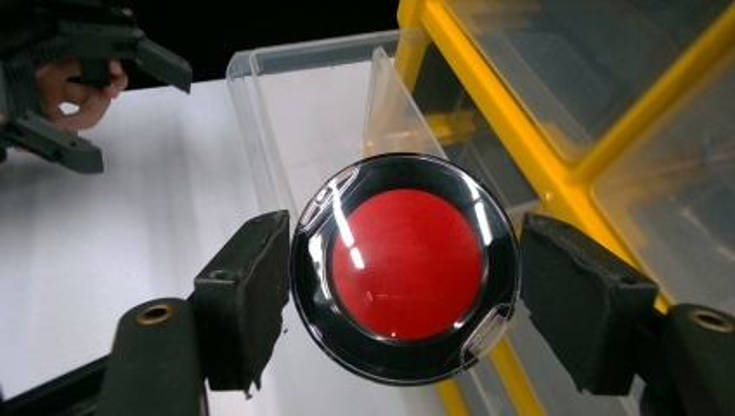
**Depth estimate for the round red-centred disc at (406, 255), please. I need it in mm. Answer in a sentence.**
From the lens, the round red-centred disc at (406, 255) is about 86 millimeters away.

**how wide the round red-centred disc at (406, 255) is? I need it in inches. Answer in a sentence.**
In reality, the round red-centred disc at (406, 255) is 1.3 inches wide.

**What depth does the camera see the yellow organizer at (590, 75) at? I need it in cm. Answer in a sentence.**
The z-distance from the camera to the yellow organizer at (590, 75) is 12.8 centimeters.

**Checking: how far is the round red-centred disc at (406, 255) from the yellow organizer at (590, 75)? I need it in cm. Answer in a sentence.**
The yellow organizer at (590, 75) lies at a distance from the round red-centred disc at (406, 255) of about 9.8 centimeters.

